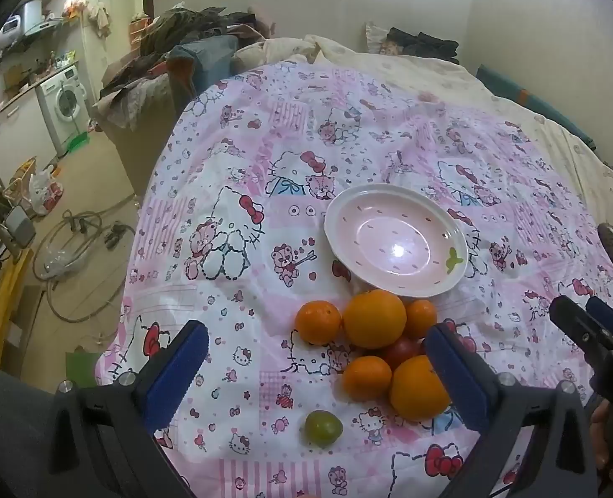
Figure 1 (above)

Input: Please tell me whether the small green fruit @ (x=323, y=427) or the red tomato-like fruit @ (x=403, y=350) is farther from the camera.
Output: The red tomato-like fruit
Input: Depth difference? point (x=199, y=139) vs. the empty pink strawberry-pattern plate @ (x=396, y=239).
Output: 6.9 cm
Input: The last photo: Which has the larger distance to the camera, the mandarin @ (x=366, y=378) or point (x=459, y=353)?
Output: The mandarin @ (x=366, y=378)
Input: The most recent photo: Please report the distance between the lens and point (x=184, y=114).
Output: 38.6 cm
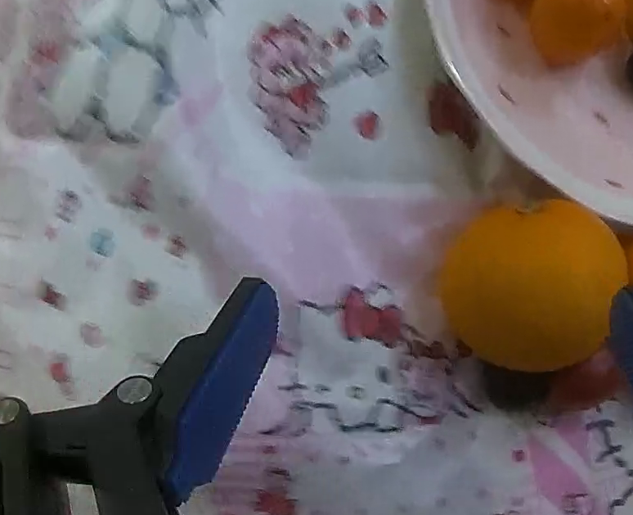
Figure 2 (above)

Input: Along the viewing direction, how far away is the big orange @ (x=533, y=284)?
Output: 13.9 cm
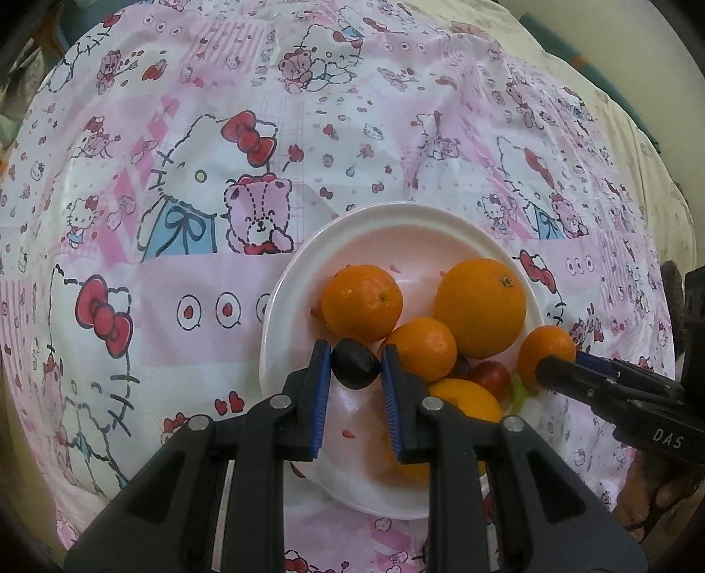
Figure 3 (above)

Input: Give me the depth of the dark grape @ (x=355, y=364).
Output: 11.0 cm
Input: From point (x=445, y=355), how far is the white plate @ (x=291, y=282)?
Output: 8.8 cm
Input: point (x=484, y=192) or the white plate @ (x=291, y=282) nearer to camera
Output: The white plate @ (x=291, y=282)
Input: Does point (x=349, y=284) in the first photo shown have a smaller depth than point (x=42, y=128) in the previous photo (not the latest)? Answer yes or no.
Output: No
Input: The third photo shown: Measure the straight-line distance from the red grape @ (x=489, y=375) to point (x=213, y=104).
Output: 30.2 cm
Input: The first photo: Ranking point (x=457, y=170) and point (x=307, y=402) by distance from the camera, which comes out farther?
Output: Point (x=457, y=170)
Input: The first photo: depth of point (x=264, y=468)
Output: 15.1 cm
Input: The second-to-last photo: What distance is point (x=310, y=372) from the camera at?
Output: 16.9 cm
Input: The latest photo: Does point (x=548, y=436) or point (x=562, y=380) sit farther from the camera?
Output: Point (x=548, y=436)
